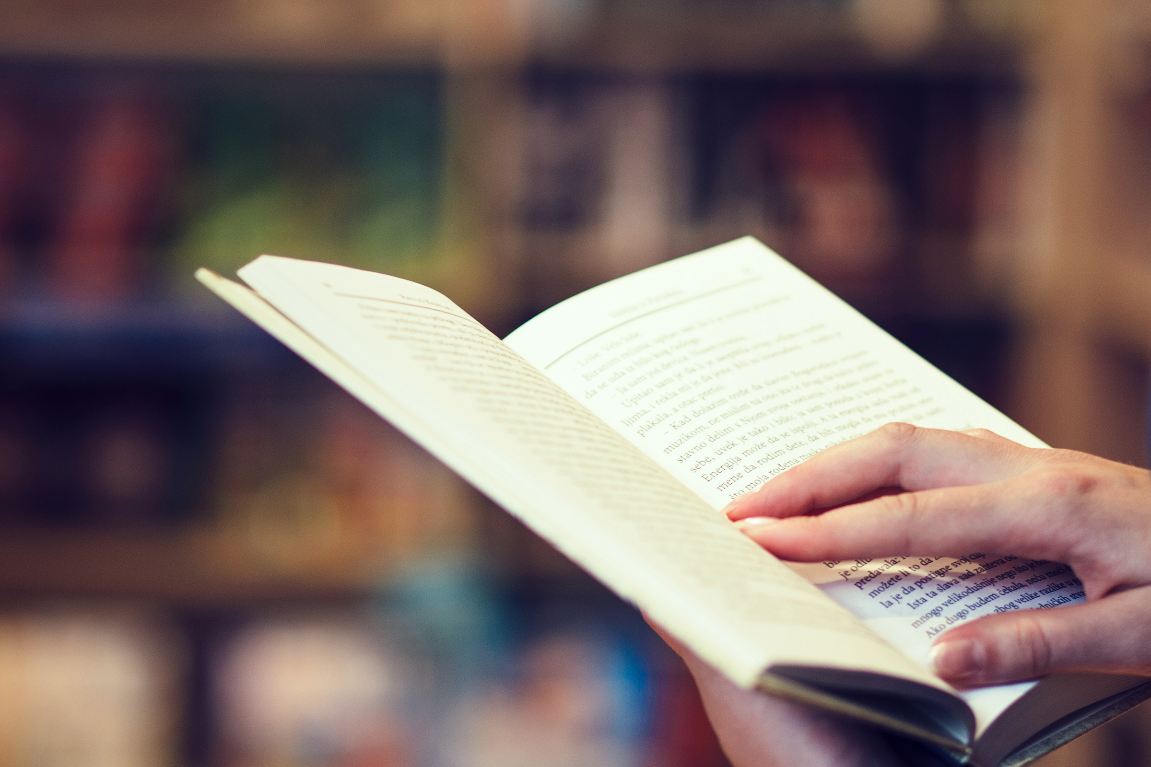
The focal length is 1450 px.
How far from the camera would you say the surface at <734, 366> is in metres?
Answer:
approximately 0.45 m
How far away from the viewer does the book page at <562, 469> sit in metres?
Answer:
approximately 0.36 m
Depth estimate for the surface at <734, 628>, please. Answer in metres.
Answer:
approximately 0.32 m
What's the depth to the surface at <722, 475> in metres?
Answer:
approximately 0.41 m
Find the depth of the surface at <378, 367>. Answer in metres.
Answer:
approximately 0.37 m
